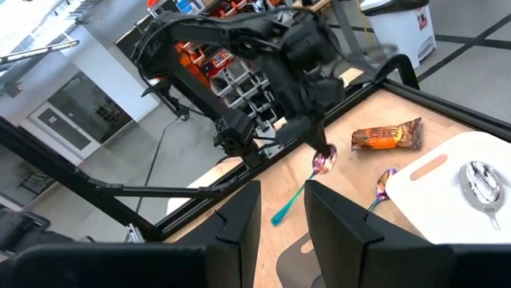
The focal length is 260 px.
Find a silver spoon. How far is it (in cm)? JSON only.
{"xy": [480, 181], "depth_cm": 32.8}
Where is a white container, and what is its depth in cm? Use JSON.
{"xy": [403, 28], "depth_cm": 185.1}
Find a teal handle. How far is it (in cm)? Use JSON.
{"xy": [277, 218], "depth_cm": 53.5}
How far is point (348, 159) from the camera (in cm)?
53.3
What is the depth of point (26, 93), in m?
4.453
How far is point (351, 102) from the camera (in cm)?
64.7
